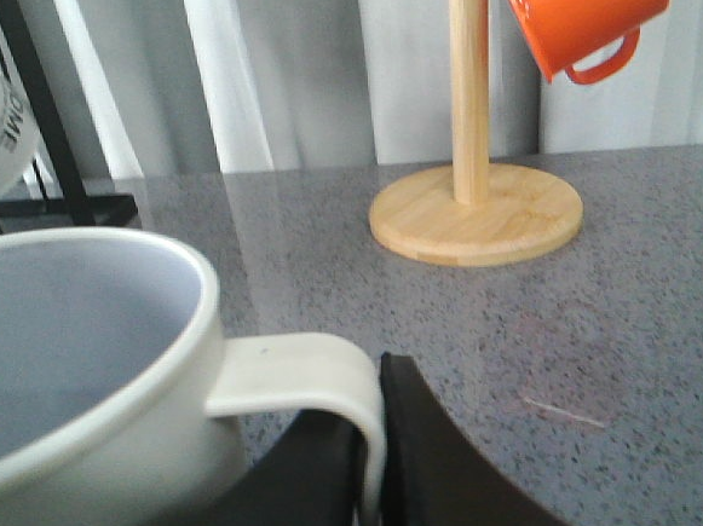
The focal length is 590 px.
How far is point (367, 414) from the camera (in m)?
0.085
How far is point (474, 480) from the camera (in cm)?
7.3
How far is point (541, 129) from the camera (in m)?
0.472
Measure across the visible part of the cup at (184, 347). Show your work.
Actual size ≈ 4.3 cm
Edge pixels: (184, 244), (184, 514)
Size in pixels = 514 - 244 = 270 px
